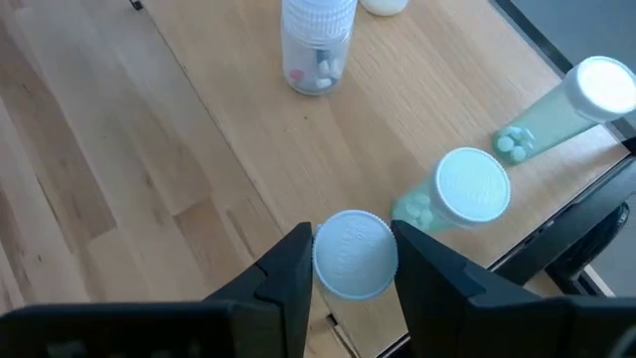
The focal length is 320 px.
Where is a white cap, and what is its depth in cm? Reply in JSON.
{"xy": [354, 242], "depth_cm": 9.9}
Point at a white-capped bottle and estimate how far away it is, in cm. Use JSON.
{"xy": [316, 21], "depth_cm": 13.7}
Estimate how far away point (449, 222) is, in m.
0.111
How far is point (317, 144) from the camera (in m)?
0.174
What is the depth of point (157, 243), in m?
0.292
